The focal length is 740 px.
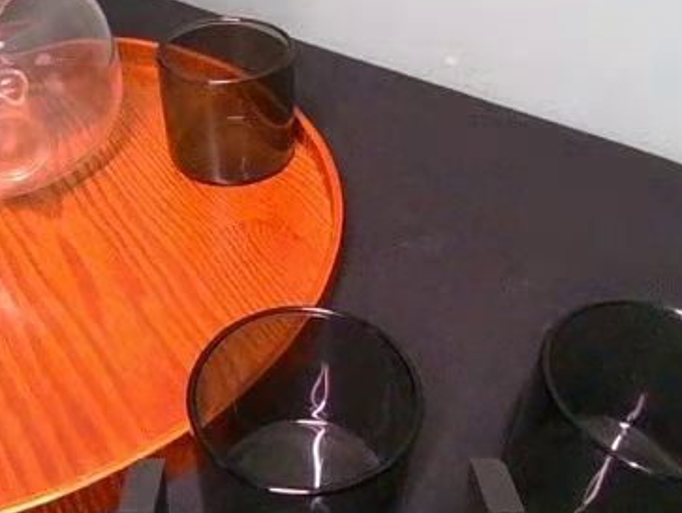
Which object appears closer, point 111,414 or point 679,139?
point 111,414

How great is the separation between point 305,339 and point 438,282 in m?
0.10

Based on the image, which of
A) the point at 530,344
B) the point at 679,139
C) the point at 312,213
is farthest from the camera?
the point at 679,139

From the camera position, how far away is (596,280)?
0.33 metres

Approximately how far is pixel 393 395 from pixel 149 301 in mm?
124

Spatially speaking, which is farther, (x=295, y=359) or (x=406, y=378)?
(x=295, y=359)

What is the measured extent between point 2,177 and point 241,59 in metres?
0.13

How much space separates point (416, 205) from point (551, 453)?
6.76 inches

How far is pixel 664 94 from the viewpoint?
398 millimetres

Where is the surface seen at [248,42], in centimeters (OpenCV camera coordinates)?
(-4.7, -10.9, 37.5)

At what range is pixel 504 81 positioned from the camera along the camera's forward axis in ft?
1.46

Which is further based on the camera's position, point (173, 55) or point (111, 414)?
point (173, 55)

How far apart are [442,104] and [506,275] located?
148mm

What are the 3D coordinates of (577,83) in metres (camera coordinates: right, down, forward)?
(0.131, -0.096, 0.420)

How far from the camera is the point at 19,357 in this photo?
0.909 ft

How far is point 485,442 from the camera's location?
262 millimetres

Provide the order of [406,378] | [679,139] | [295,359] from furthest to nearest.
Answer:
[679,139], [295,359], [406,378]

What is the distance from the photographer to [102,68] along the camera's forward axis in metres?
0.36

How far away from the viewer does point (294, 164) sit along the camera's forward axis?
0.38 m

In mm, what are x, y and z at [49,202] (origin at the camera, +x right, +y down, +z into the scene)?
(-142, -27, 352)

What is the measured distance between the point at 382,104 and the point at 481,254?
138mm

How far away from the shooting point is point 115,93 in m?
0.37

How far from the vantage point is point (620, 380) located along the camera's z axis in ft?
0.84
